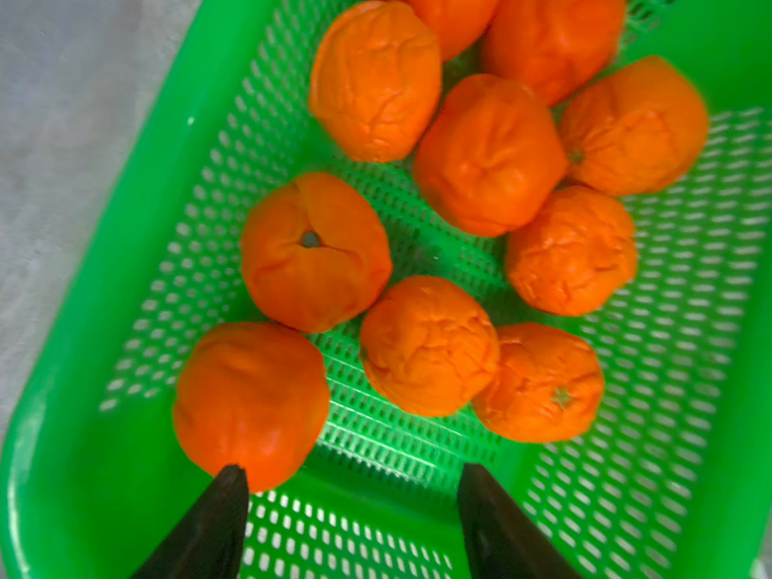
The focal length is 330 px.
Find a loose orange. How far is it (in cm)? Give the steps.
Pixel: (249, 401)
Endpoints: (182, 371), (321, 431)
Size in the image = sqrt((321 - 182)**2 + (431 - 371)**2) = 151 px
Physical size ~ 6.5 cm
Distance from the camera = focal length * physical size / size in the image = 330 * 6.5 / 151 = 14.2 cm
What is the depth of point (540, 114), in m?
0.15
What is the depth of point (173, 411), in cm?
14.0
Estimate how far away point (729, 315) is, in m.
0.15
